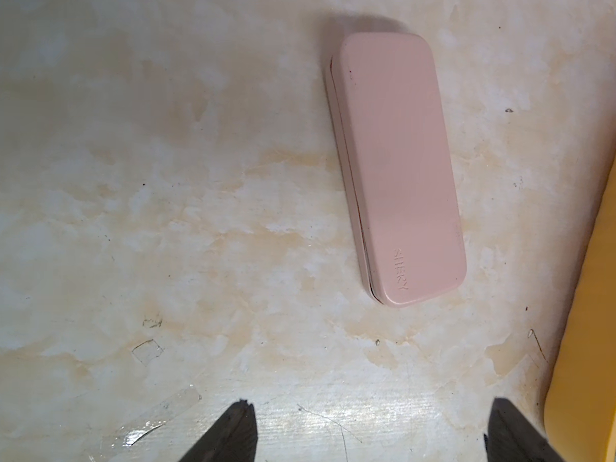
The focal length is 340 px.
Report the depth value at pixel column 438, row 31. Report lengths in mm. 244
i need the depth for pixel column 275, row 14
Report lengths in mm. 222
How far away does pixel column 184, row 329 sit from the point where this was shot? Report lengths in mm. 213
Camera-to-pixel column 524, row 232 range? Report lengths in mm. 260
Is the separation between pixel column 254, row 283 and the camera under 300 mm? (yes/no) Yes
